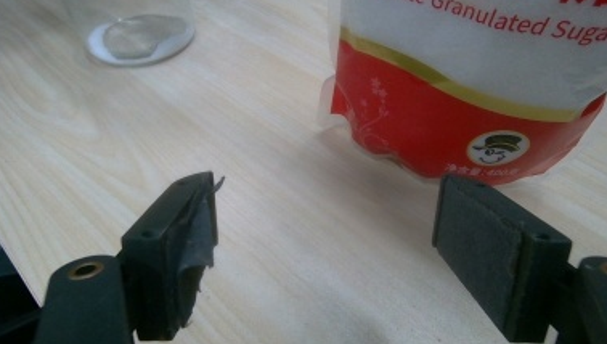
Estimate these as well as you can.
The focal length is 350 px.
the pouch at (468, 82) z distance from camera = 124 mm.
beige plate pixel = Can't see any beige plate.
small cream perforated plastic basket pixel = Not in frame.
